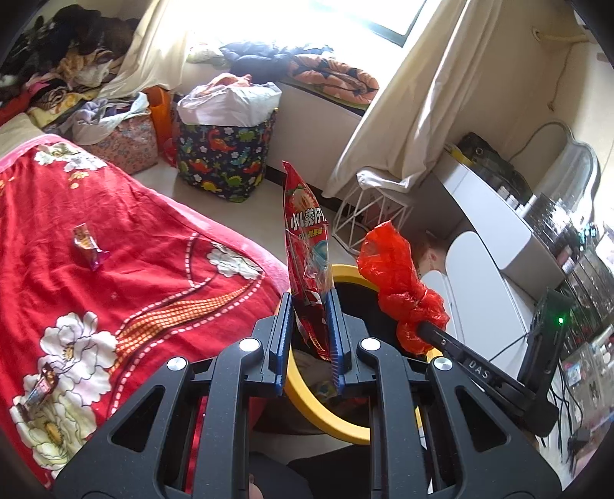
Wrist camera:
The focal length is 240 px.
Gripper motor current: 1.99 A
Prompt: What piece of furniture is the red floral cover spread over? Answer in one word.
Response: Bed

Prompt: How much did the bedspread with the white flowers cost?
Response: Can't tell from the photo.

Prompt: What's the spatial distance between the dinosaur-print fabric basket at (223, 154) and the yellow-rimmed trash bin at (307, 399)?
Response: It's about 41.6 inches.

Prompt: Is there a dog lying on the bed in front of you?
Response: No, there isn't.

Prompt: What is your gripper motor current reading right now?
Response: 1.99 A

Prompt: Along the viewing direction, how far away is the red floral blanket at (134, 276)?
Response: The depth is 8.8 inches.

